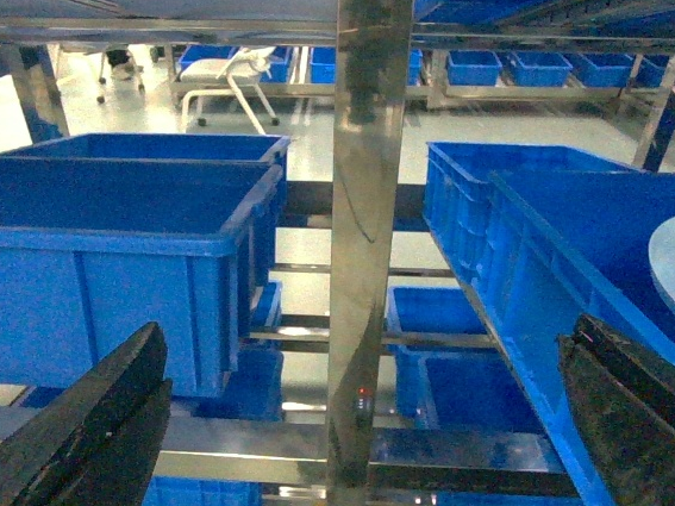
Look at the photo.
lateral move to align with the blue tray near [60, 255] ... Left by 9.3 inches
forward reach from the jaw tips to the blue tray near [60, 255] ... 10.6 inches
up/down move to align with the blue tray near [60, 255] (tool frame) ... Down by 6.2 inches
